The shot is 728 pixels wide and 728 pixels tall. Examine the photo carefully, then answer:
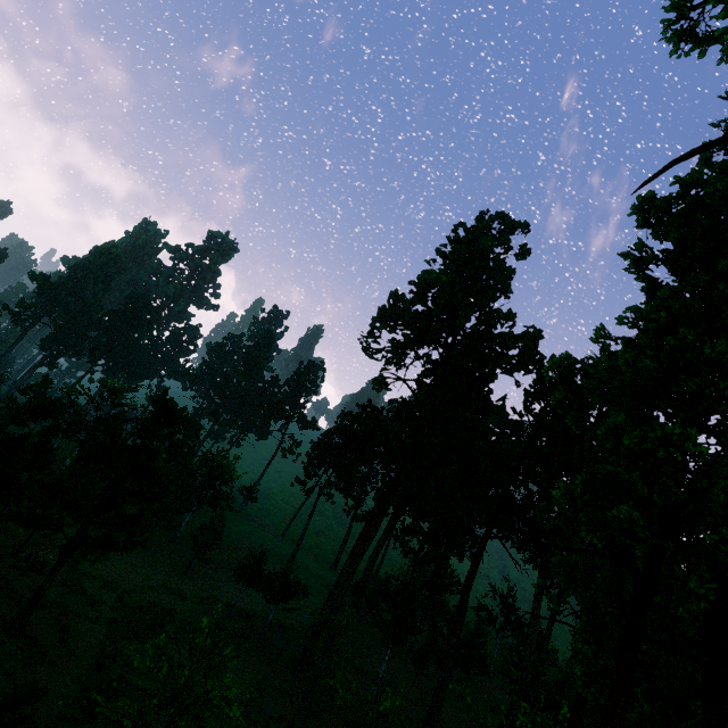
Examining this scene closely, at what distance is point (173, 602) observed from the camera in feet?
92.2

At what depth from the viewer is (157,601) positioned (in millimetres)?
26891

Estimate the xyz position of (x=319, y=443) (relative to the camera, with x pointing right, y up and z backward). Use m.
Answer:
(-6.41, -11.29, -51.97)

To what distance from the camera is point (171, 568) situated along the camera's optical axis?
35.2 metres

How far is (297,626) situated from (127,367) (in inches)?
2400

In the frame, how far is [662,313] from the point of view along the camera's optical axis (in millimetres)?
10062

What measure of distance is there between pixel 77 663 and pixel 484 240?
46738mm

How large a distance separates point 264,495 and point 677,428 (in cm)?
7863

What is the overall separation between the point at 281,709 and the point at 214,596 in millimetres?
15820

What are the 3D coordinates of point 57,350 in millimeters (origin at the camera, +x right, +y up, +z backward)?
(-59637, 2545, -70812)

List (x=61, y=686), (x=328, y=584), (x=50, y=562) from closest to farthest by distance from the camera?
1. (x=61, y=686)
2. (x=50, y=562)
3. (x=328, y=584)

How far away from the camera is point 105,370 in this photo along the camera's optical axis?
68.7 meters

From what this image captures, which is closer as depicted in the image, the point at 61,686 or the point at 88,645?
the point at 61,686

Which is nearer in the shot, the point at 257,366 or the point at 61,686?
the point at 61,686

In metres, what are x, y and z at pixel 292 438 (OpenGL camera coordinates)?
(-13.37, -14.01, -68.44)

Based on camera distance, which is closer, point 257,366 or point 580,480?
point 580,480

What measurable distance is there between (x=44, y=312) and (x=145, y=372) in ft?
68.8

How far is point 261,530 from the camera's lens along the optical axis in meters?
56.8

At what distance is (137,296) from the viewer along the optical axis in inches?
2857

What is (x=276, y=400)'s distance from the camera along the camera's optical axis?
231ft

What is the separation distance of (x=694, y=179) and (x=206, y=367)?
249ft

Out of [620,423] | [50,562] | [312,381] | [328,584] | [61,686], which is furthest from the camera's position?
[312,381]

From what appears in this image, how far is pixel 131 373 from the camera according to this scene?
71125mm
